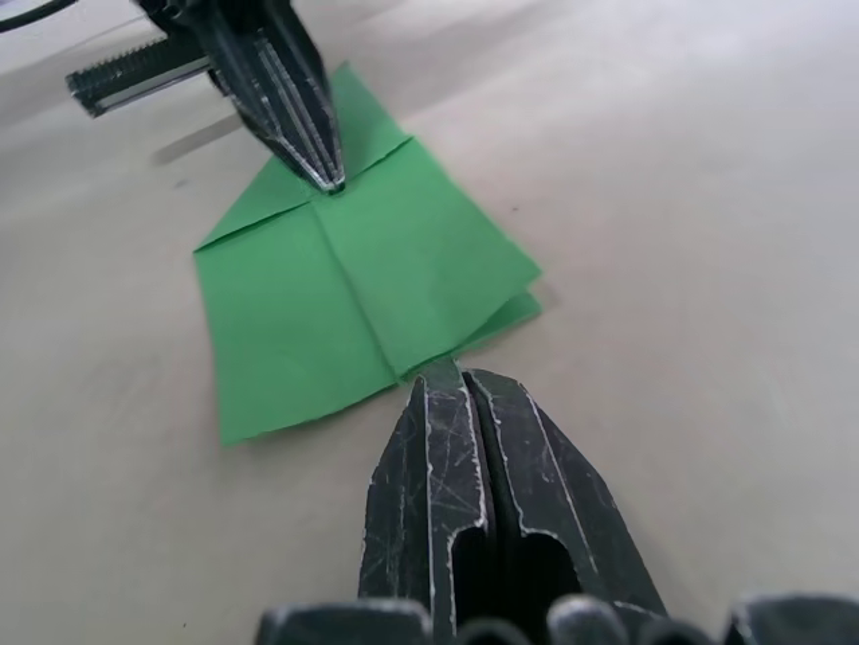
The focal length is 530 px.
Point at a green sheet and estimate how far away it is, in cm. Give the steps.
Pixel: (336, 294)
Endpoints: (218, 401), (448, 181)
Size in pixels = sqrt((448 - 218)^2 + (401 - 181)^2) = 318 px
True size ≈ 8.1 cm
Depth = focal length * true size / size in pixels = 530 * 8.1 / 318 = 13.5 cm
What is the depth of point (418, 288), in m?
0.12
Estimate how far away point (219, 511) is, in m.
0.10
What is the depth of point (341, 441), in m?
0.10
